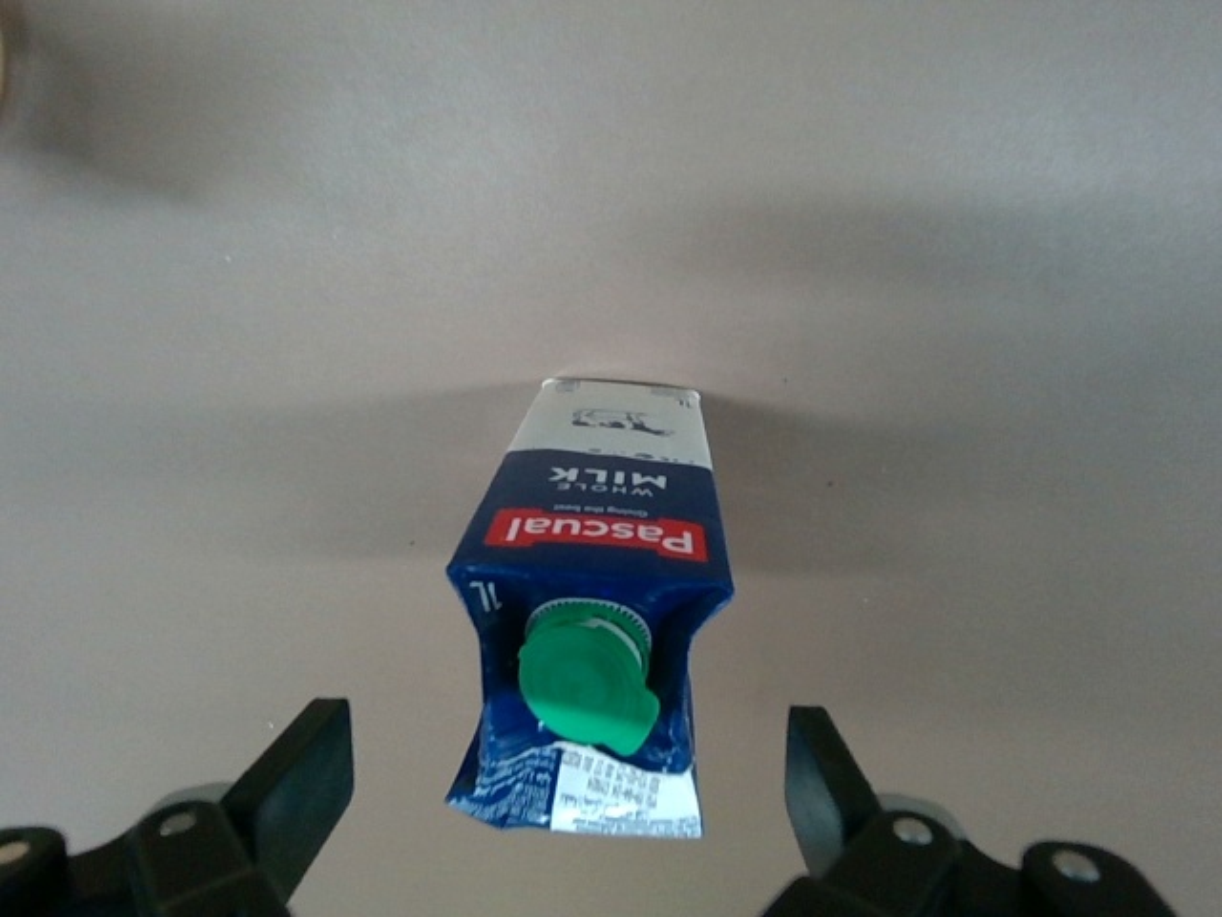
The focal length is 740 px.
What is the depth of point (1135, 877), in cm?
9.6
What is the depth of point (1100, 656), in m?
0.397
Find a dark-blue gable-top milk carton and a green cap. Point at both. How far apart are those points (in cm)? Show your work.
Dark-blue gable-top milk carton: pixel (587, 572), depth ≈ 17.8 cm
Green cap: pixel (583, 660), depth ≈ 16.9 cm
Gap in the image plane ≈ 1.9 cm
Depth gap = 17.8 - 16.9 = 0.9 cm
Straight-line distance = √(gap in the image plane² + depth gap²) = √(1.9² + 0.9²) = 2.1 cm
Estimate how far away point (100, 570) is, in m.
0.401
